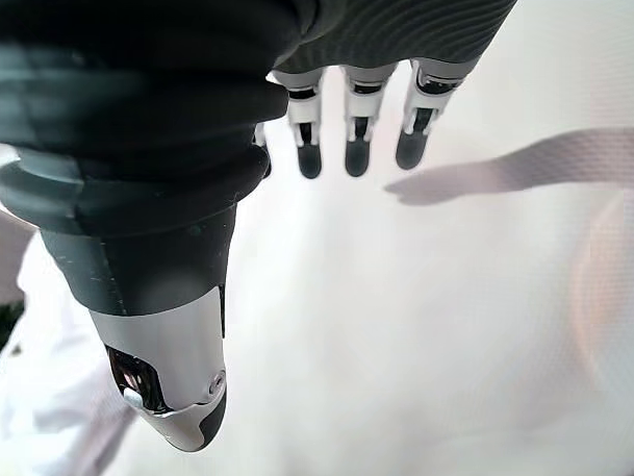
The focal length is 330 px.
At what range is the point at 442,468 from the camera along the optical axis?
0.616ft

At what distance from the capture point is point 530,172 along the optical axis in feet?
0.558

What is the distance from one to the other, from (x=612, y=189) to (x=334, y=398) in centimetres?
17.5

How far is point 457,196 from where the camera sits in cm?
18.4

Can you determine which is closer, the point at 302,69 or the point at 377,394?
the point at 302,69

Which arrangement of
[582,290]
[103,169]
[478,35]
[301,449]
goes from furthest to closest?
[301,449]
[582,290]
[478,35]
[103,169]

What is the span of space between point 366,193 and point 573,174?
0.336 ft

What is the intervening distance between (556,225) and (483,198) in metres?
0.035

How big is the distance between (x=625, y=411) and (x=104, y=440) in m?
0.334

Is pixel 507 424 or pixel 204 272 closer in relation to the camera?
pixel 204 272

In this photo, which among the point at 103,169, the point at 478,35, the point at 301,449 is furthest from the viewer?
the point at 301,449

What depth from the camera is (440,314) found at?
17.4 cm

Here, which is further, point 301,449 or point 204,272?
point 301,449

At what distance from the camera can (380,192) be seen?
205 mm

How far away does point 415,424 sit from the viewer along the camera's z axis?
18.2 cm

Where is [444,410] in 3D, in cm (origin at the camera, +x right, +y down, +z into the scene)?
(7.0, 9.5, 17.8)

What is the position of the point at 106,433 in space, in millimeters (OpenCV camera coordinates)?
(-158, 147, 236)

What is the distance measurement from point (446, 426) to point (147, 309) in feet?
0.600

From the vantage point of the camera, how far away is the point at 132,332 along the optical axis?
0.205ft

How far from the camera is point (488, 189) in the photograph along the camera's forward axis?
17.7cm

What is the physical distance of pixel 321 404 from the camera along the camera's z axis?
0.191 metres

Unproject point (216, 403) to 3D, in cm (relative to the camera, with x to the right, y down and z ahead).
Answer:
(-2.7, 4.4, 8.5)

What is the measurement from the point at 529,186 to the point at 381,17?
13.2 centimetres
